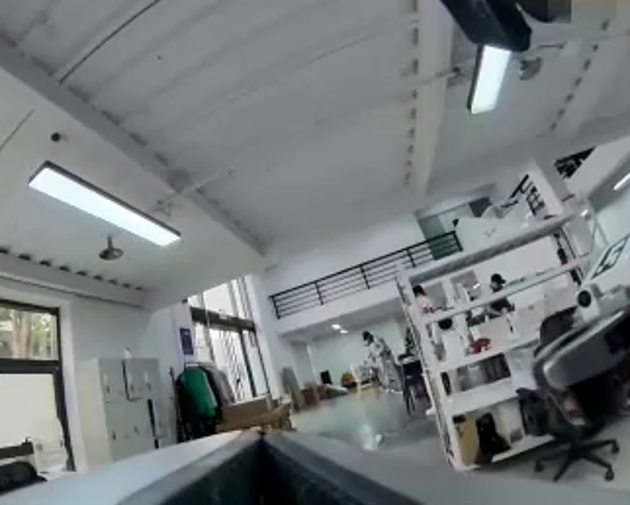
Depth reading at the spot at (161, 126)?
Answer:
Approx. 1.64 metres
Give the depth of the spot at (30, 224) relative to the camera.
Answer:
Approx. 1.75 metres
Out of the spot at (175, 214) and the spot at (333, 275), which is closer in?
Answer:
The spot at (175, 214)
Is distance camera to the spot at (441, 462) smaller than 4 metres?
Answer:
Yep
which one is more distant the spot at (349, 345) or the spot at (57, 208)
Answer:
The spot at (349, 345)
